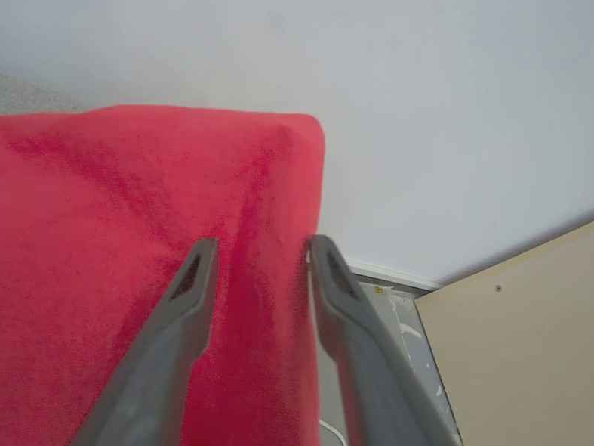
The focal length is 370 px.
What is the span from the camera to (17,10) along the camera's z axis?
0.277 m

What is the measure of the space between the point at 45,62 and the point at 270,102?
0.204 metres

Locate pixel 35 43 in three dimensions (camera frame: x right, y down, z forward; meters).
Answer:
(-0.219, -0.151, 0.298)

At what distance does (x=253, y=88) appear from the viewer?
365 mm

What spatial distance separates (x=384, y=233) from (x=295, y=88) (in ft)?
0.962

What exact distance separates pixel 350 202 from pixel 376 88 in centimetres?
17.1

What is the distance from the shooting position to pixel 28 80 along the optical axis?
12.57 inches

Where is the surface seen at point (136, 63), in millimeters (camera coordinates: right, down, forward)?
(-144, -144, 328)

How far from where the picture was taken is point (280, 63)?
350 millimetres

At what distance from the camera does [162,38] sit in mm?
316

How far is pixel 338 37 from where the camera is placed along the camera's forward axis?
339mm

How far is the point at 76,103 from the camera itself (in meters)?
0.340

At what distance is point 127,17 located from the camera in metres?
0.298

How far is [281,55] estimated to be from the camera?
0.346 metres

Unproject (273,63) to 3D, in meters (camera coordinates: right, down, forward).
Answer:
(-0.022, -0.149, 0.350)
